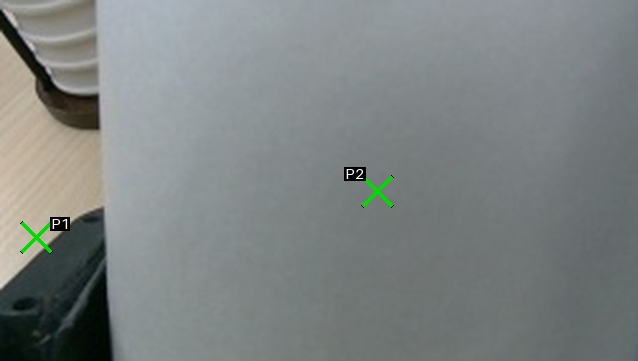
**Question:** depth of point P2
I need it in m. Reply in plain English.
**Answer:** The camera is 0.053 m from point P2.

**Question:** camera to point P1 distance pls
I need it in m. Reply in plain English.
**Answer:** I'd say 0.235 m.

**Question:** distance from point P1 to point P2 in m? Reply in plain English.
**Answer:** Close to 0.224 m.

